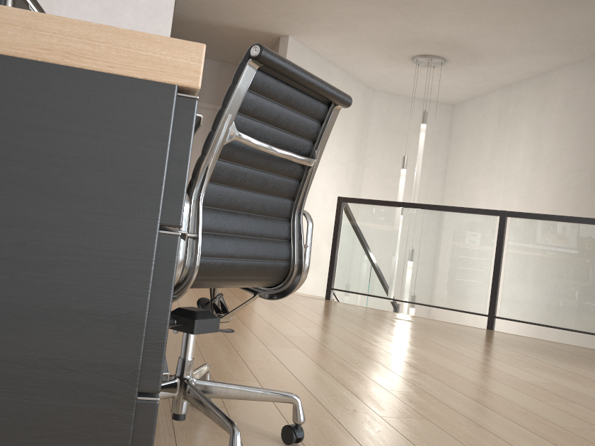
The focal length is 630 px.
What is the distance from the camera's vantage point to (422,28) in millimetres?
6022

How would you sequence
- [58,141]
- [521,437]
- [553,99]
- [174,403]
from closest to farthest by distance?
[58,141] → [174,403] → [521,437] → [553,99]

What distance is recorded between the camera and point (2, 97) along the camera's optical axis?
53cm

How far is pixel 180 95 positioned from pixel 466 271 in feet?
16.7

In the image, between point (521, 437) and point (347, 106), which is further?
point (521, 437)

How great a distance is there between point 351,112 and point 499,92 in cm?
185

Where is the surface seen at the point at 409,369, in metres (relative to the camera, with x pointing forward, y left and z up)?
(3.09, -0.55, -0.72)

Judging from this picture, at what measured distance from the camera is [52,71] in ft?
1.76

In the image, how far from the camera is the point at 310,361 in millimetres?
2967

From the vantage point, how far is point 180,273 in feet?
4.45

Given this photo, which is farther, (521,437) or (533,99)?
(533,99)

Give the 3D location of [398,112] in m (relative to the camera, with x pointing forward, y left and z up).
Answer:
(8.76, -1.41, 1.54)

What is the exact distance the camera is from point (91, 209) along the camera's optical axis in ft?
1.79

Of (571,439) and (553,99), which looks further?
(553,99)

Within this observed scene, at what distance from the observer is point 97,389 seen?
1.80 ft

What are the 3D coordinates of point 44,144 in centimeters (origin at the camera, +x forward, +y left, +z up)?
(54, 22, 7)

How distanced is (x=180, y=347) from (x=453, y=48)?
482cm

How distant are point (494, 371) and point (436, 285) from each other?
221 centimetres

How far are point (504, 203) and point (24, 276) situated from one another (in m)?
7.39

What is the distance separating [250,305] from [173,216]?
14.1ft

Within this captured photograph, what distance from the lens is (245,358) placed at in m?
2.84

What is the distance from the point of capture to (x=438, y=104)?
8914 mm

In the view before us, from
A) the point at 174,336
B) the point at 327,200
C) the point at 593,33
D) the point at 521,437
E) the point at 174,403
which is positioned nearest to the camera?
the point at 174,403
